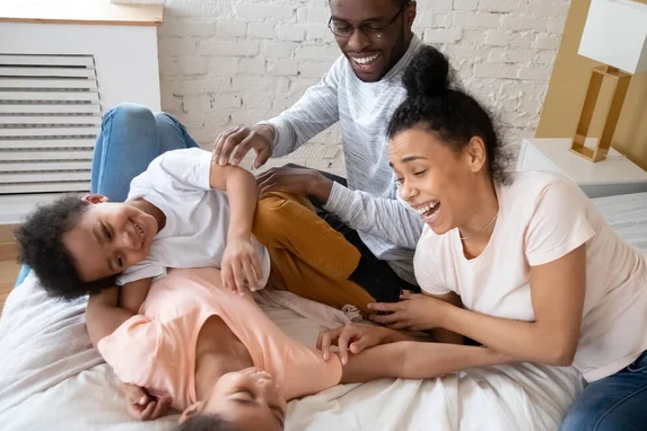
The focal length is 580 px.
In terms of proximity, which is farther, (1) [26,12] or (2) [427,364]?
(1) [26,12]

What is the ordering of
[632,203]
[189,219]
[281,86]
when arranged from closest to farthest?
[189,219], [632,203], [281,86]

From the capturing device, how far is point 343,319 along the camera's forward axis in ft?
4.41

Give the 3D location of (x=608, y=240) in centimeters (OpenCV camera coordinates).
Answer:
(57, 5, 117)

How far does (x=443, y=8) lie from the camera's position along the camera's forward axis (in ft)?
8.35

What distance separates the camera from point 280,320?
1327 mm

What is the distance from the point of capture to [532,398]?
3.79ft

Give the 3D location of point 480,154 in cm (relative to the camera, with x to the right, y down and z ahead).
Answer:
(30, -12, 110)

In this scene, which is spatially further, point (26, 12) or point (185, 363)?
point (26, 12)

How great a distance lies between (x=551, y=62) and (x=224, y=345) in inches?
89.8

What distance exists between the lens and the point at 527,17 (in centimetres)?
264

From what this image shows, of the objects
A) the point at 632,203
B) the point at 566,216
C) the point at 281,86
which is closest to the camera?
the point at 566,216

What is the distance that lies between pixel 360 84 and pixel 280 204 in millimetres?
437

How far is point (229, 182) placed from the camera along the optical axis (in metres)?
1.30

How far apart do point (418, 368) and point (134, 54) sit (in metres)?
1.68

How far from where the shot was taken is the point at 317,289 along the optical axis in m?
1.38

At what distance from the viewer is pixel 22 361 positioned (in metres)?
1.14

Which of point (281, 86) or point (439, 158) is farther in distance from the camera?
point (281, 86)

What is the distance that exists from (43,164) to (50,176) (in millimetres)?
59

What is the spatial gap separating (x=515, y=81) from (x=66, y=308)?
2265 millimetres

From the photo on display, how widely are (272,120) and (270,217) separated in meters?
0.44

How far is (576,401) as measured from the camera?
116 cm

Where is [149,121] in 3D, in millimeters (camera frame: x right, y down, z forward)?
(-469, -254, 1576)
